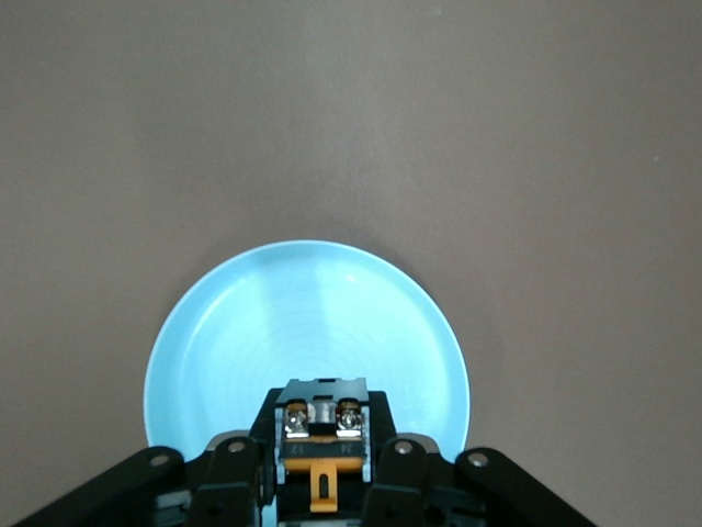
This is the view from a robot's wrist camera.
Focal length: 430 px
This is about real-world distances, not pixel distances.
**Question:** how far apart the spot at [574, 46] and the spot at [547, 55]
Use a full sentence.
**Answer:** The distance separating the spot at [574, 46] and the spot at [547, 55] is roughly 0.018 m.

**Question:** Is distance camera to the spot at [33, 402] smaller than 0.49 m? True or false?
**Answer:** true

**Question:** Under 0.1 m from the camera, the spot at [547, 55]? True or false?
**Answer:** false

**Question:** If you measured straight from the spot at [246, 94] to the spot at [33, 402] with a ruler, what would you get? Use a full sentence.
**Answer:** The spot at [246, 94] and the spot at [33, 402] sit about 0.229 m from each other.

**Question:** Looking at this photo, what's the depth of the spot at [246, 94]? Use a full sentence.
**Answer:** The distance between the lens and the spot at [246, 94] is 0.262 m.

